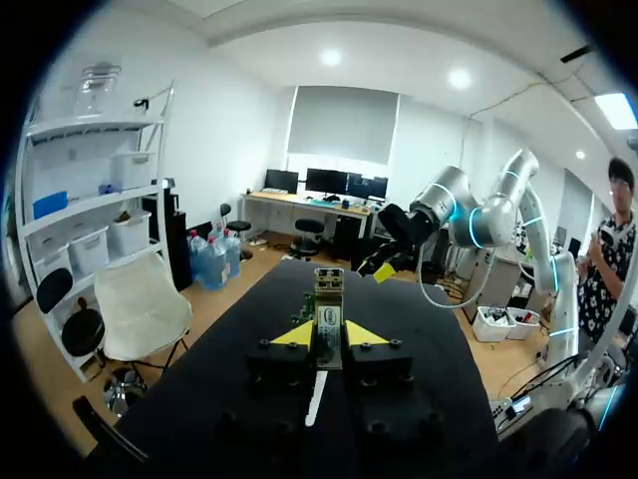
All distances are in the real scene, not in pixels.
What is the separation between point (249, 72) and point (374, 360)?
3.291 metres

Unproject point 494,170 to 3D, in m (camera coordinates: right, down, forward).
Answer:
(2.537, -1.125, 2.304)

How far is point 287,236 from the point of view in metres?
3.527

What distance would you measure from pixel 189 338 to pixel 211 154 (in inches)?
78.53

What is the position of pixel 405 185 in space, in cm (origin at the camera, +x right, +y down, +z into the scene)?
(113.1, -86.8, 287.1)

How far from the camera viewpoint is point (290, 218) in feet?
11.305

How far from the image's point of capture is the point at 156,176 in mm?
1201

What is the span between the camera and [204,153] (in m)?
1.942

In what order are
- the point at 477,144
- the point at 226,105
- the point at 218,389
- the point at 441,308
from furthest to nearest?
the point at 477,144 → the point at 226,105 → the point at 441,308 → the point at 218,389

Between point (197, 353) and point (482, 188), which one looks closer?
point (197, 353)

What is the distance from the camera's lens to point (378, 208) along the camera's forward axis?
268.7 cm

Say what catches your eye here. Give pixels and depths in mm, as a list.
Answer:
- module [329,298]: 113 mm

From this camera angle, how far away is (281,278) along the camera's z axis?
2.362ft

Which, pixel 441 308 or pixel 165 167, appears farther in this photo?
pixel 165 167

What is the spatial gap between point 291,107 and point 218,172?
5.532ft

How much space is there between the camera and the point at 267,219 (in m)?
3.571

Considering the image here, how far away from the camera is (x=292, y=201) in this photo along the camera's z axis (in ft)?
8.865

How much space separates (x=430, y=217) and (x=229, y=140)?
8.806 ft
